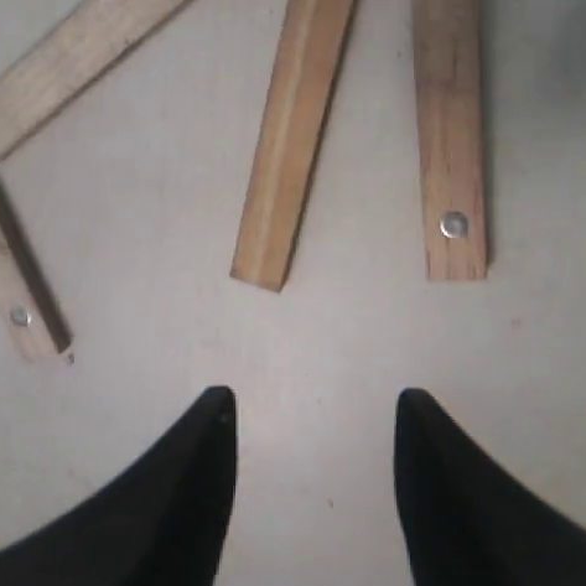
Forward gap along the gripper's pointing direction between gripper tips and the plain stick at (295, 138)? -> 8.8 cm
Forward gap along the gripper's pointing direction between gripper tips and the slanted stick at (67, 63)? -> 10.2 cm
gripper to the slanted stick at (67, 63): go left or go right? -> Left
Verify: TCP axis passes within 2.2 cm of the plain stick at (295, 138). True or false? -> False
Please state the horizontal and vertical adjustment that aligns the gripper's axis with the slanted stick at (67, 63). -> 7.8 cm to the left; 6.5 cm up
